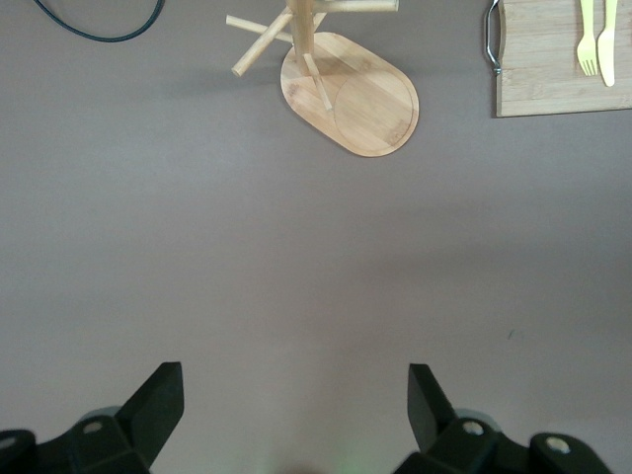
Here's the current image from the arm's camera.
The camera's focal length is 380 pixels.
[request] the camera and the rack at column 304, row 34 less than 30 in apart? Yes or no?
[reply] yes
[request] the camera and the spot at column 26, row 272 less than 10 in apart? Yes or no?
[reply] no
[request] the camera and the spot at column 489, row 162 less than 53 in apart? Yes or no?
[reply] yes
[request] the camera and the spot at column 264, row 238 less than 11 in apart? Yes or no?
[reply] no
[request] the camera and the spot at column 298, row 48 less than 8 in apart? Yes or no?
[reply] no
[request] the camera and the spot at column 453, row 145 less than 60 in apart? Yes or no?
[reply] yes
